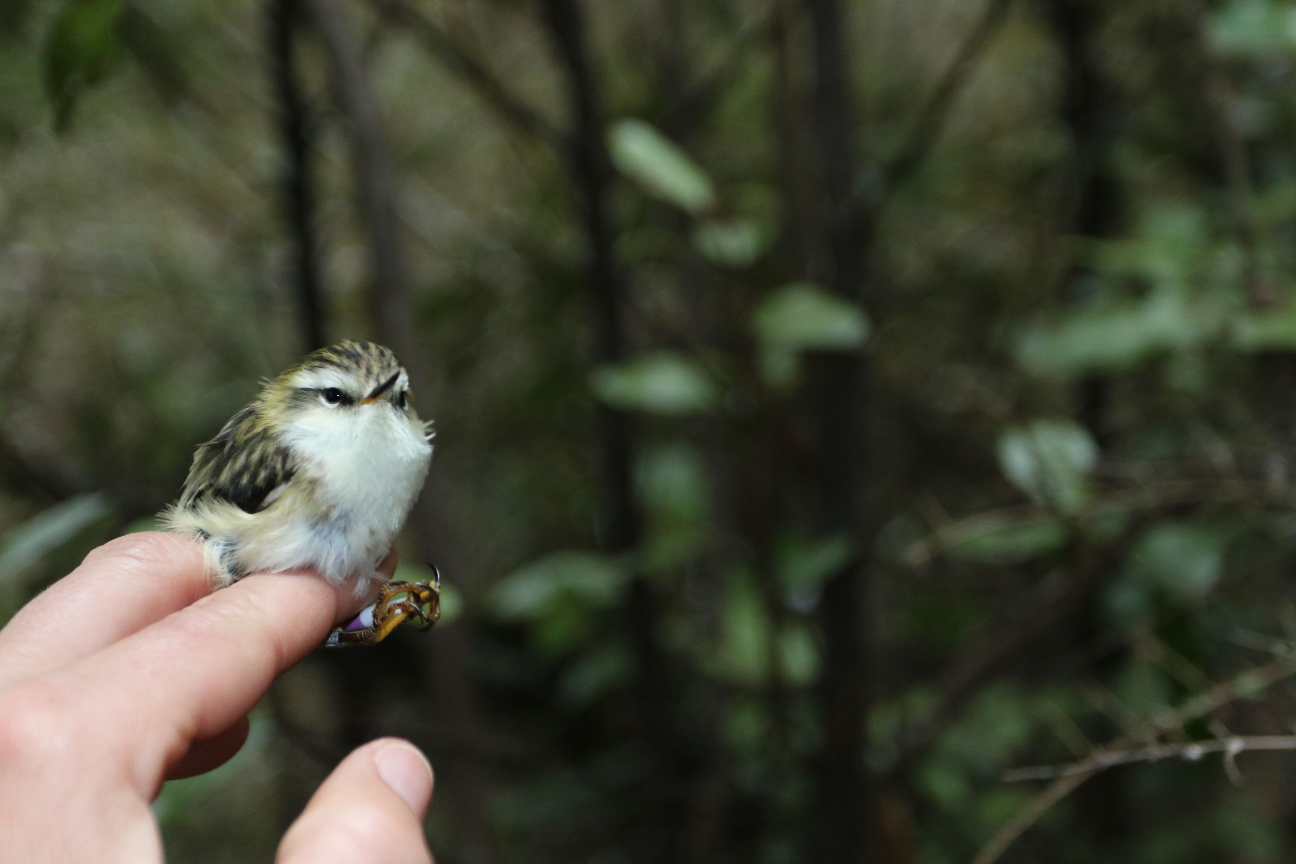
the small bird @ (310, 472) width, estimated ... 4 cm.
the small bird @ (310, 472) z-depth ... 18 cm.
